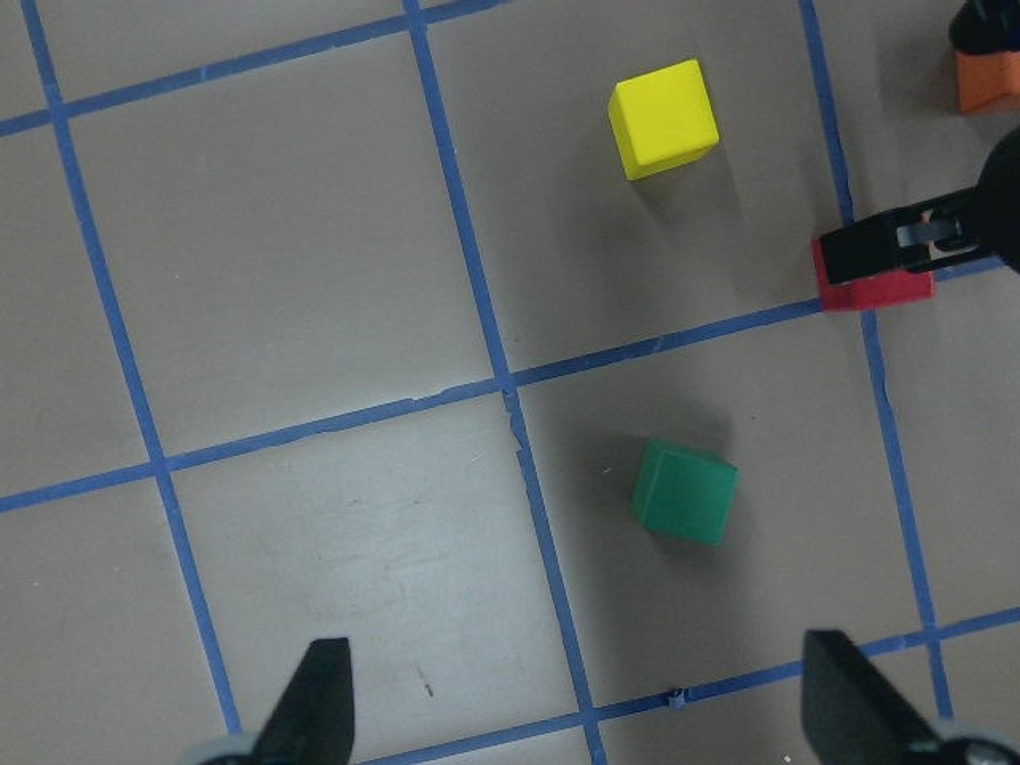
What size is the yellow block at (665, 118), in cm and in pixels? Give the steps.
Real span ≈ 5.5 cm
Edge pixels: (616, 134), (709, 105)
Span in pixels = sqrt((709 - 616)^2 + (134 - 105)^2) = 97 px
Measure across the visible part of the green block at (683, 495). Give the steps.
Real span ≈ 5.1 cm
Edge pixels: (674, 534), (694, 452)
Span in pixels = sqrt((694 - 674)^2 + (534 - 452)^2) = 84 px
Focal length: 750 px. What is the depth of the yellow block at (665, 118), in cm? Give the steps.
Distance = focal length * real span / span in pixels = 750 * 5.5 / 97 = 42.5 cm
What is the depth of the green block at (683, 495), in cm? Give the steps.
Distance = focal length * real span / span in pixels = 750 * 5.1 / 84 = 45.5 cm
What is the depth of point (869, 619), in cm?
51.3
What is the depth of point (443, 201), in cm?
47.6
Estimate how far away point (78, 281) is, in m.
0.482
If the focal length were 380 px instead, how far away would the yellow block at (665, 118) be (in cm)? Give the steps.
Distance = focal length * real span / span in pixels = 380 * 5.5 / 97 = 21.5 cm
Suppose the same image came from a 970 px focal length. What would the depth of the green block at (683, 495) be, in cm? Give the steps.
Distance = focal length * real span / span in pixels = 970 * 5.1 / 84 = 58.9 cm
